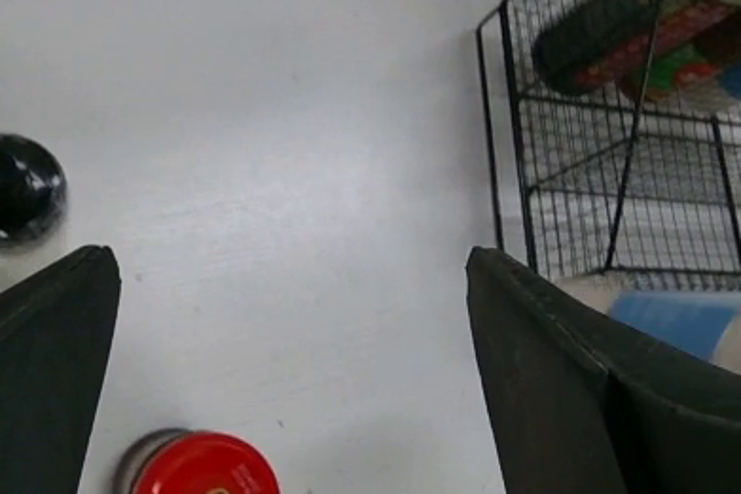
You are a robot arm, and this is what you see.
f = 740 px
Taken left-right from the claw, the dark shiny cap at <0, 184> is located 136 millimeters to the left.
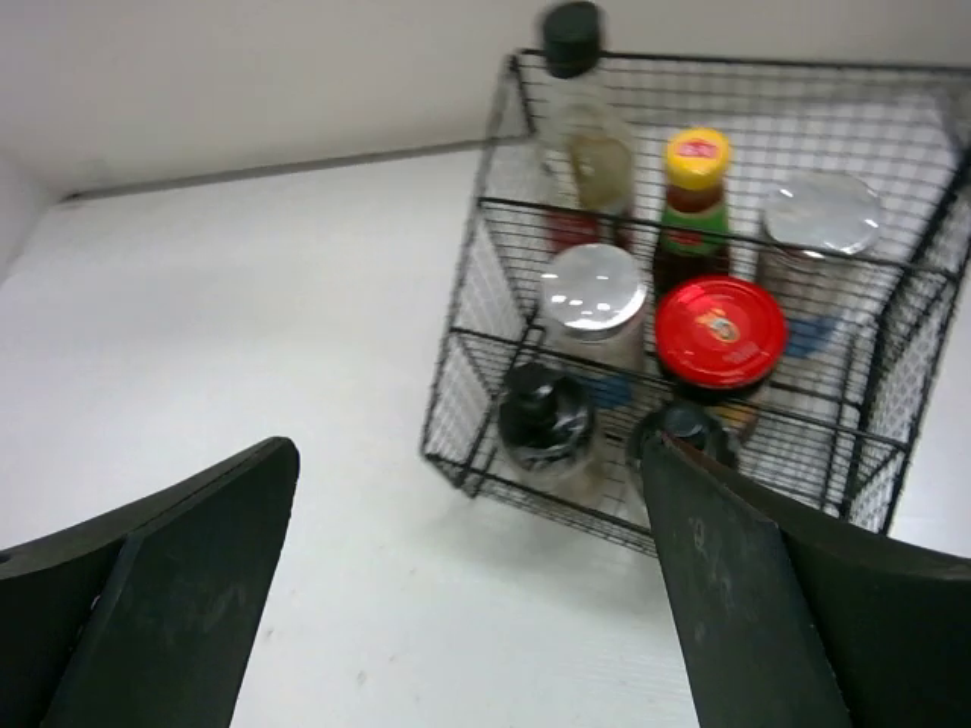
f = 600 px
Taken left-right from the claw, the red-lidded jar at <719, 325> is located 127 millimeters to the right.
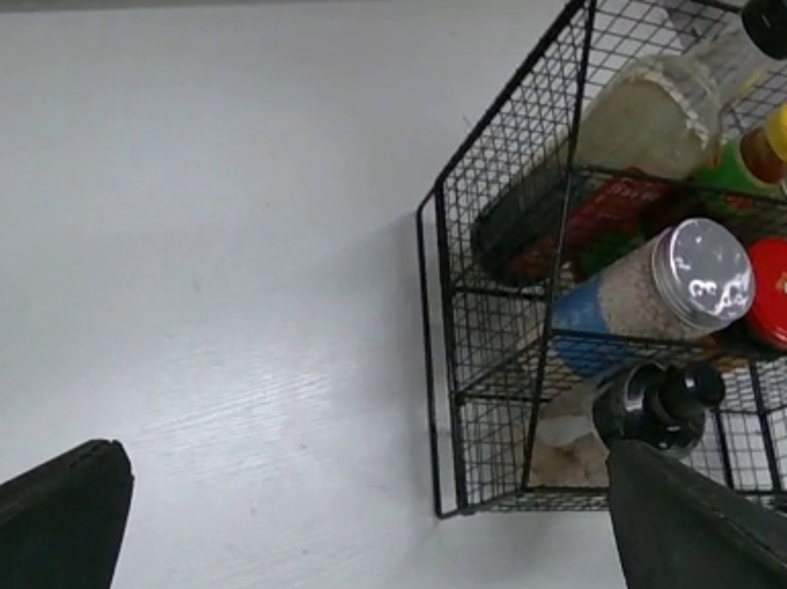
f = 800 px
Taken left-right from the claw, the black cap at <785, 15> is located 169 millimeters to the right.
